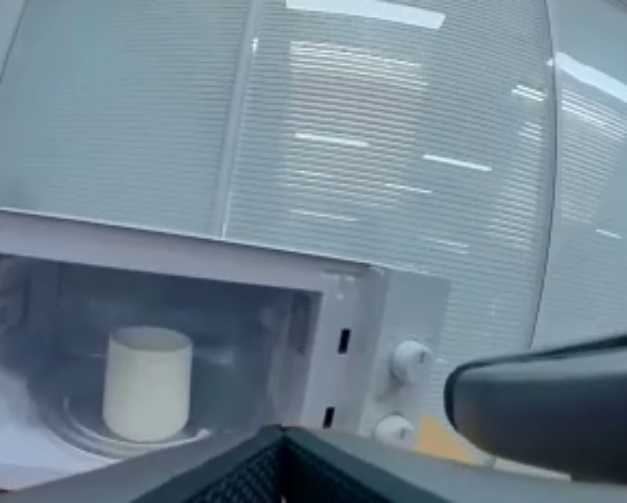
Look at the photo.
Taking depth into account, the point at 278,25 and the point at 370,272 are 109.8 cm apart.
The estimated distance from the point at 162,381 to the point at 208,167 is 88.2 cm.
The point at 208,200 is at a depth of 103.1 cm.
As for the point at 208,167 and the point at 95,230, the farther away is the point at 208,167.
